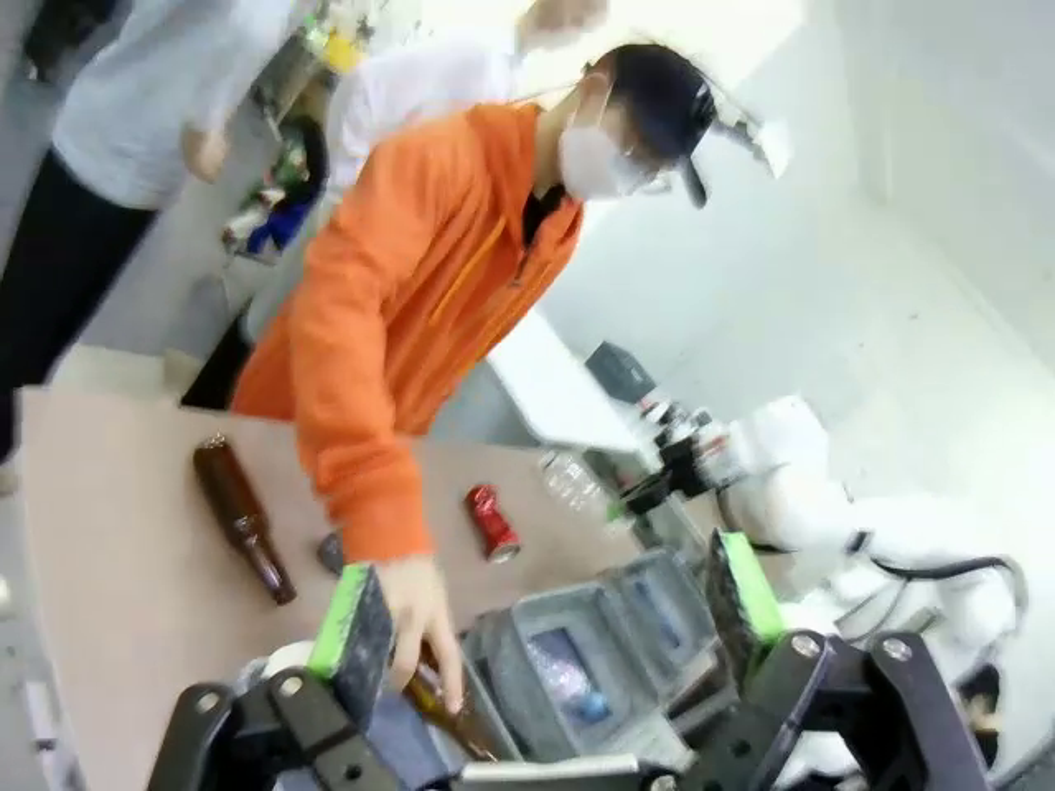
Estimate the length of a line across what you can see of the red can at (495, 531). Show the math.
True size ≈ 12.8 cm
Endpoints: (478, 485), (506, 559)
Apparent size = √((506 − 478)² + (559 − 485)²) = 79 px
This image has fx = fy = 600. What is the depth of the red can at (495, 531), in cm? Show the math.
Distance = focal length × true size / apparent size = 600 × 12.8 / 79 = 97.2 cm
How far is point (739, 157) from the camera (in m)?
2.351
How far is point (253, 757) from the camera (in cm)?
8.6
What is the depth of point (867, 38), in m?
1.713
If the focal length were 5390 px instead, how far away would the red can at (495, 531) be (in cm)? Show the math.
Distance = focal length × true size / apparent size = 5390 × 12.8 / 79 = 873.3 cm
